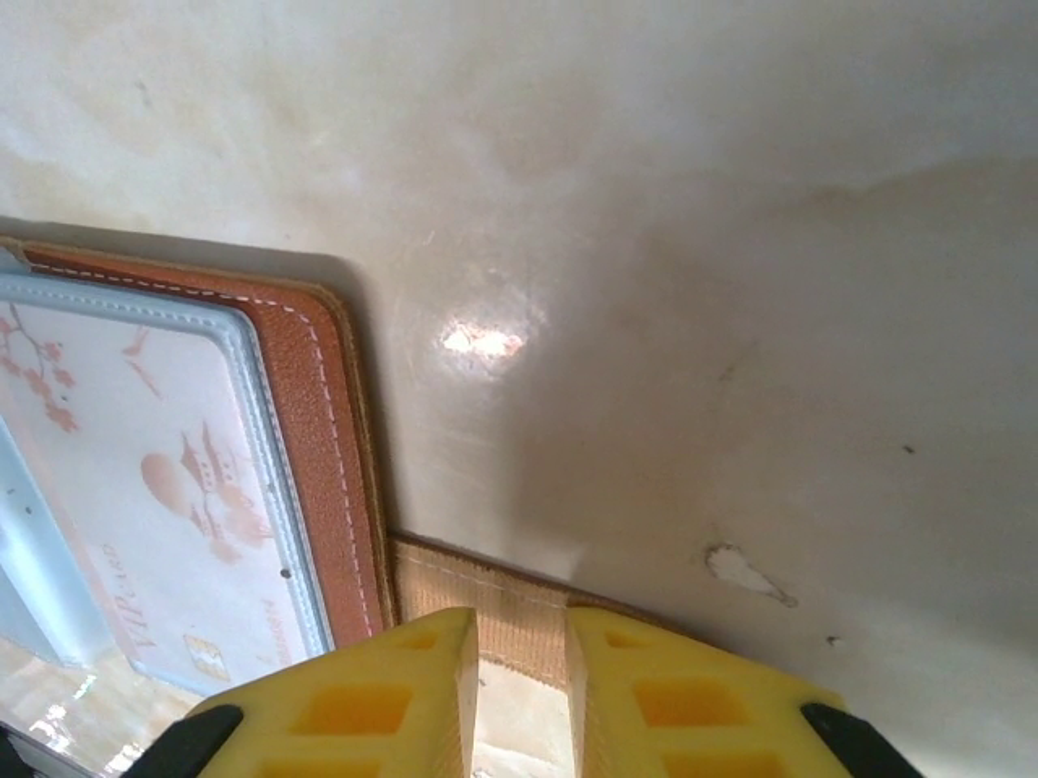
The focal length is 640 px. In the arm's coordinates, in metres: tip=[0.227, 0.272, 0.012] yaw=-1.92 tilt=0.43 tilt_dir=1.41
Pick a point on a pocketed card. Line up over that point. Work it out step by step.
Pocketed card: pixel (138, 409)
Spot straight below the gripper: (531, 622)
Error right in the image ≈ -0.061 m
Error up in the image ≈ 0.028 m
Image right, in the arm's axes = (cos(yaw), sin(yaw)) = (cos(-1.92), sin(-1.92)) = (-0.342, -0.940)
Image up, in the arm's axes = (-sin(yaw), cos(yaw)) = (0.940, -0.342)
Move = error right × image right + error up × image up = -0.061 × (-0.342, -0.940) + 0.028 × (0.940, -0.342) = (0.047, 0.048) m
New position = tip + move = (0.227, 0.272) + (0.047, 0.048) = (0.274, 0.320) m
Distance to move = √(0.047² + 0.048²) = 0.067 m
Lined up to begin with (within 0.02 m)? 0.067 ≥ 0.02, so no
